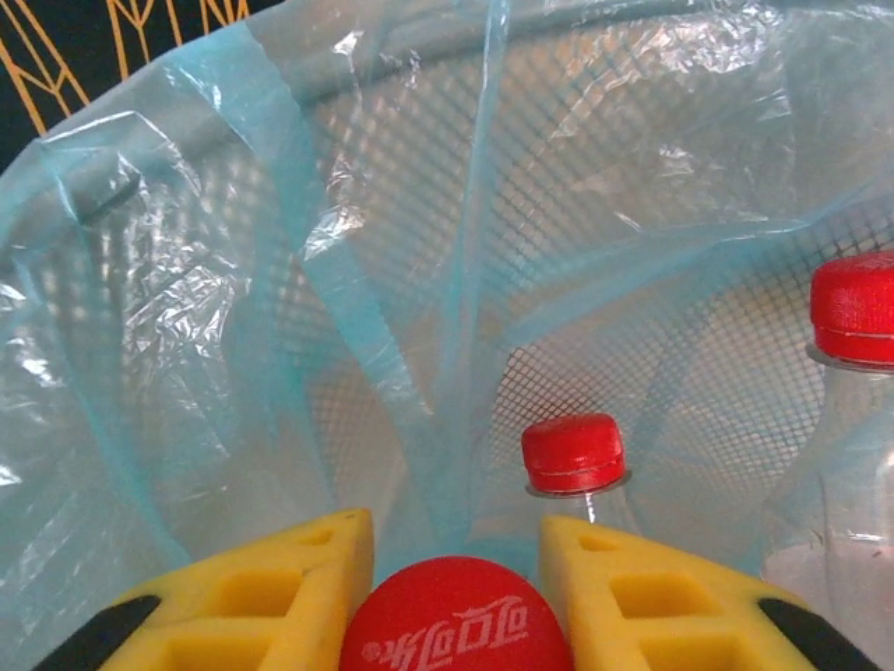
How far is it from the fingertips to the red cap at (457,614) (inches)?
0.7 in in a straight line.

